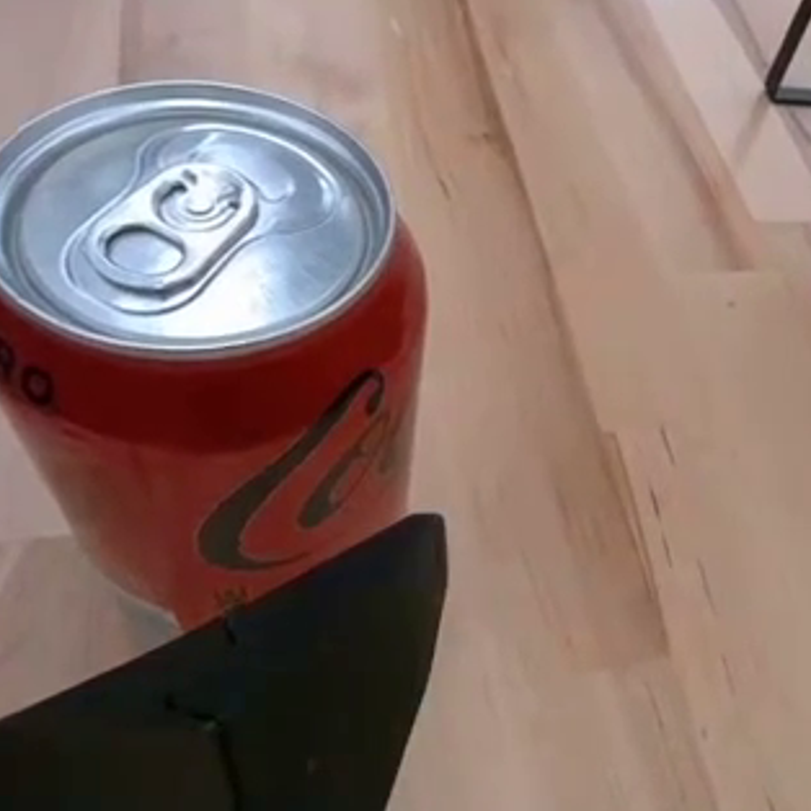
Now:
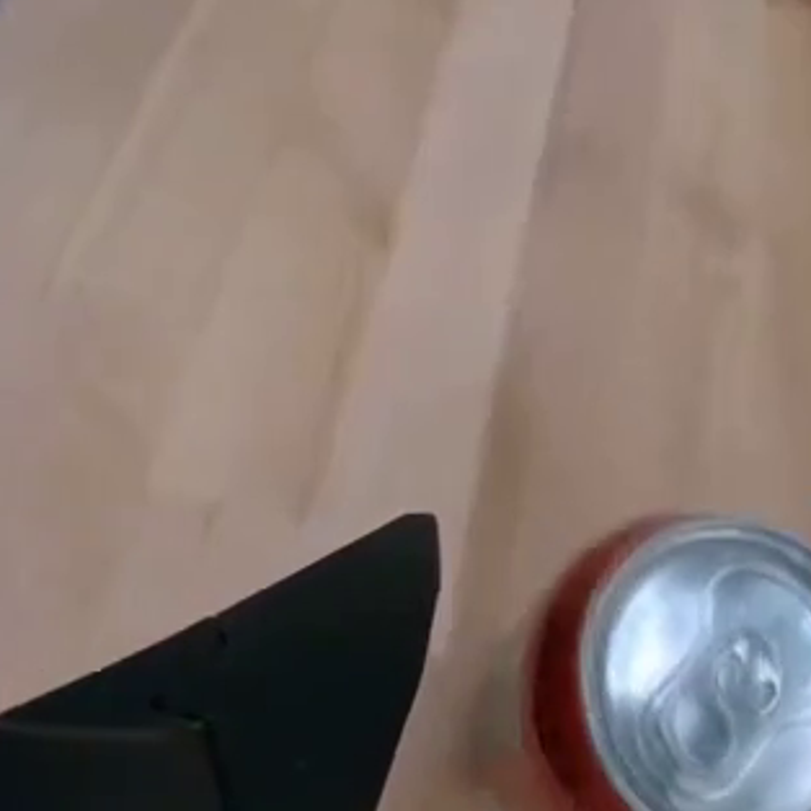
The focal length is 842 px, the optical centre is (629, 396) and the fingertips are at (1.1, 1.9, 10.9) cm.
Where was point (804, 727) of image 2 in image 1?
[292, 232]
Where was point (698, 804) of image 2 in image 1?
[158, 315]
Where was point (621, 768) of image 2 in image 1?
[43, 302]
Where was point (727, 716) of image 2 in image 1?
[175, 234]
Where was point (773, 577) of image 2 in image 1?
[230, 131]
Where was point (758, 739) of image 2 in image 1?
[227, 249]
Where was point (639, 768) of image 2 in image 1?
[67, 296]
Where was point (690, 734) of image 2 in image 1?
[134, 258]
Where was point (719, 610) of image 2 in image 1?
[160, 157]
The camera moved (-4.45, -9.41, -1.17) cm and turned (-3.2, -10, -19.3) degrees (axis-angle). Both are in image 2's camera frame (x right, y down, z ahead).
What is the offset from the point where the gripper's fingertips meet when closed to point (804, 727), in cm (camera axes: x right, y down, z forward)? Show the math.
In image 1: (292, 232)
Lens distortion: small
Corrected for the turn = (292, 232) rotated by (3.2, 10, 19.3) degrees = (524, 116)
Parallax in y = 116 - 727 = -611 px
Pixels from centre = 116 - 396 = -280 px
Depth = (focal length * move down - pixels from centre * move ahead) / parallax = (842 * (-9.41) - (-280) * (-1.17)) / (-611) = (-7923.22 - 327.6) / (-611) = -8250.82 / (-611) = 13.5 cm
Right of the camera = (x - centre x) * depth / focal length = (804 - 629) * 13.5 / 842 = 2.8 cm
Down from the camera = (y - centre y) * depth / focal length = (727 - 396) * 13.5 / 842 = 5.3 cm
Offset = (right, down, depth) - fingertips = (2.8, 5.3, 13.5) - (1.1, 1.9, 10.9) = (1.7, 3.4, 2.6) cm
Between the fingers? no
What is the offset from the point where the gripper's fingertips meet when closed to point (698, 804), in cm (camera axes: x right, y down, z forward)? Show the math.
In image 1: (158, 315)
Lens distortion: small
Corrected for the turn = (158, 315) rotated by (3.2, 10, 19.3) degrees = (385, 157)
Parallax in y = 157 - 804 = -647 px
Pixels from centre = 157 - 396 = -239 px
Depth = (focal length * move down - pixels from centre * move ahead) / parallax = (842 * (-9.41) - (-239) * (-1.17)) / (-647) = (-7923.22 - 279.63) / (-647) = -8202.85 / (-647) = 12.7 cm
Right of the camera = (x - centre x) * depth / focal length = (698 - 629) * 12.7 / 842 = 1.0 cm
Down from the camera = (y - centre y) * depth / focal length = (804 - 396) * 12.7 / 842 = 6.2 cm
Offset = (right, down, depth) - fingertips = (1.0, 6.2, 12.7) - (1.1, 1.9, 10.9) = (-0.1, 4.3, 1.8) cm
Between the fingers? no
